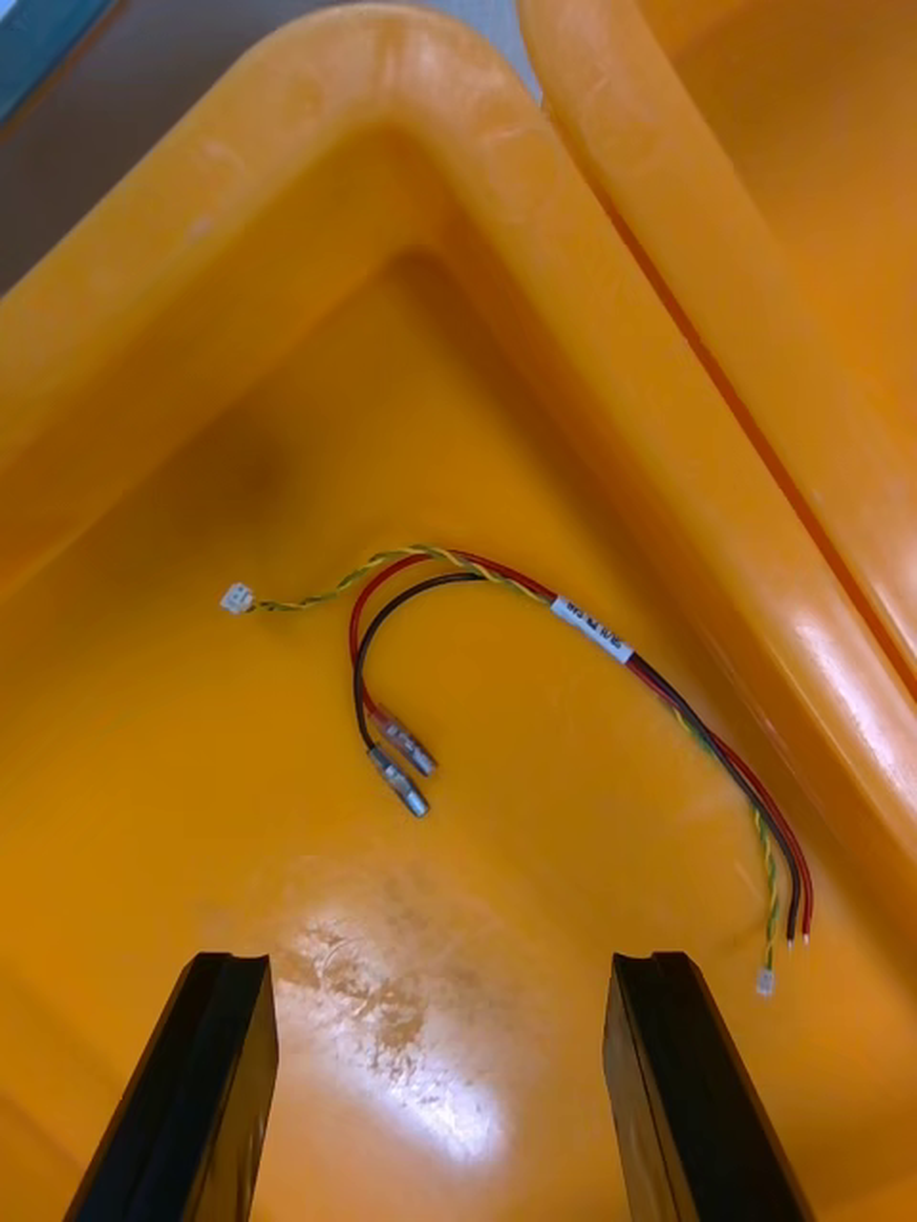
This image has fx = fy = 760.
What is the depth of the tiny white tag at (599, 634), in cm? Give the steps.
True size: about 2.3 cm
Edges: (554, 601), (629, 657)
Size in the image = sqrt((629 - 554)^2 + (657 - 601)^2) = 94 px
Depth = focal length * true size / size in the image = 760 * 2.3 / 94 = 18.6 cm
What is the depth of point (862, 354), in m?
0.166
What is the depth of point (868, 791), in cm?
12.6
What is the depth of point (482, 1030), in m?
0.224
